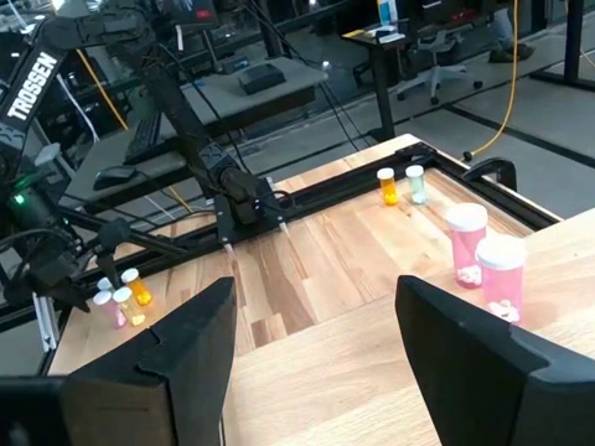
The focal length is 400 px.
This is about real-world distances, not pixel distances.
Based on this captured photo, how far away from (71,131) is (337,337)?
3435mm

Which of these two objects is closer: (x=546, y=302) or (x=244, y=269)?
(x=546, y=302)

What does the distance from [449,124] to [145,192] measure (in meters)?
2.562

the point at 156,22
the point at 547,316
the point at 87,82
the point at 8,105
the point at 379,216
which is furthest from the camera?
the point at 87,82

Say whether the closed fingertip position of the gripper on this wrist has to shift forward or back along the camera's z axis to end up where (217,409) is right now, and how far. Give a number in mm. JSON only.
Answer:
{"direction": "back", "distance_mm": 26}

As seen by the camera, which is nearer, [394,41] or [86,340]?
[86,340]

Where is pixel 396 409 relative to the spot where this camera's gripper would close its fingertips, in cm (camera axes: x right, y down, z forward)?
(5.2, 9.4, 13.3)

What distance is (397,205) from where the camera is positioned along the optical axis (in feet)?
2.291

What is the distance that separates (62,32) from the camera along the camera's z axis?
1.608ft

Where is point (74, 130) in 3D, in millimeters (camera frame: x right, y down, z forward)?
(-1772, -736, 3119)

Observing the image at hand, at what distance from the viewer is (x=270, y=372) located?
29.1 centimetres

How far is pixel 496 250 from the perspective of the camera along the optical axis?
0.799 feet

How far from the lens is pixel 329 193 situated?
0.775 m

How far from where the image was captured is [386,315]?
30.6 centimetres

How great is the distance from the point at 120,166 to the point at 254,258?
568 mm

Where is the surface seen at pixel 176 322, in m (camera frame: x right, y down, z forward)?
(-0.022, 0.019, 0.074)

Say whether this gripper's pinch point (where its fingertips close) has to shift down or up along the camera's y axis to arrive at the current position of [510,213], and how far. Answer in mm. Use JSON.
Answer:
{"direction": "up", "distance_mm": 32}

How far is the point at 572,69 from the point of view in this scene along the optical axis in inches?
116.48

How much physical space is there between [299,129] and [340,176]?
297.4cm

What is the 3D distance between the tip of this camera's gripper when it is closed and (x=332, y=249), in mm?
538

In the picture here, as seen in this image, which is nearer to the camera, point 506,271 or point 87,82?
point 506,271

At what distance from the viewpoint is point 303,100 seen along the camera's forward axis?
3.439 ft

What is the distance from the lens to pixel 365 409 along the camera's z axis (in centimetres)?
24.8

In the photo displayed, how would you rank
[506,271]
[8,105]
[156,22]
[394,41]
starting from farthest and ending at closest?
[394,41] → [156,22] → [8,105] → [506,271]

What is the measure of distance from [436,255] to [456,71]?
3.494 m

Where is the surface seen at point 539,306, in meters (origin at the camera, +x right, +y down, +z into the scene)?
(0.164, 0.057, 0.275)

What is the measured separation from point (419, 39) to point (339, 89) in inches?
59.26
